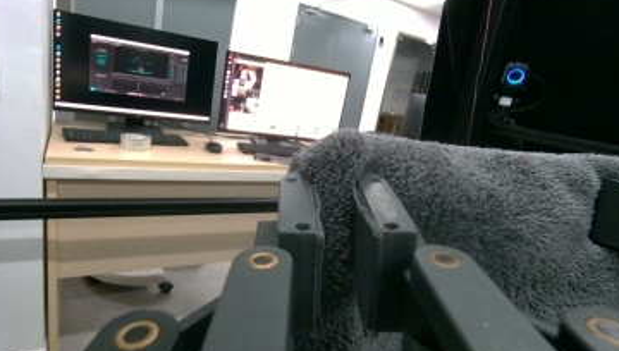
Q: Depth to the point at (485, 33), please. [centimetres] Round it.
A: Maybe 137 centimetres.
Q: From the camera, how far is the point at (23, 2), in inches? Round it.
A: 36 inches from the camera.
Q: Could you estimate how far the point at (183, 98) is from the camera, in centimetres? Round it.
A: Approximately 161 centimetres.
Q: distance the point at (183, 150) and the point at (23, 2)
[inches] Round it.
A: My estimate is 26 inches.
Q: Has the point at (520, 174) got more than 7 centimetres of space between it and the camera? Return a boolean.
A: true
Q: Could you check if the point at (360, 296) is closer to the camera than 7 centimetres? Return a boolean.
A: false
